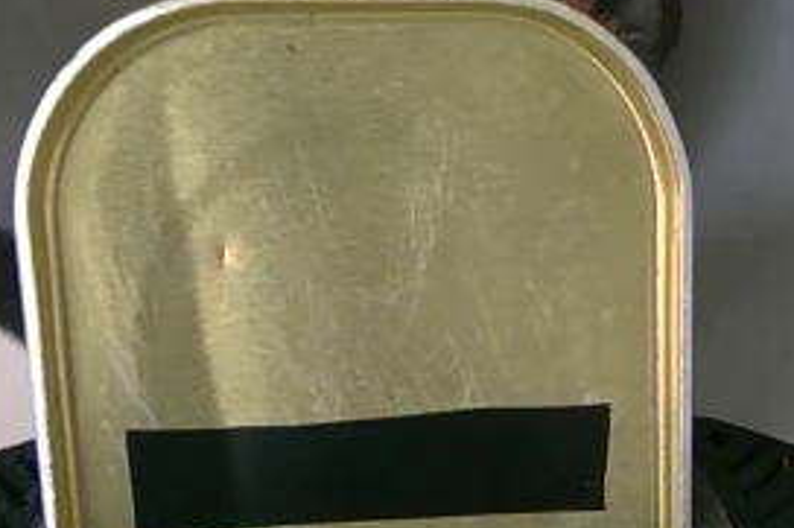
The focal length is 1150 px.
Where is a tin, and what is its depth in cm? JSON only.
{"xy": [351, 240], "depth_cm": 9.6}
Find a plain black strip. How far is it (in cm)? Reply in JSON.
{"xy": [488, 459], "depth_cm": 9.9}
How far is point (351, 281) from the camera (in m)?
0.096
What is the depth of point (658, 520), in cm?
10.1
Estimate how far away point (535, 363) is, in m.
0.099
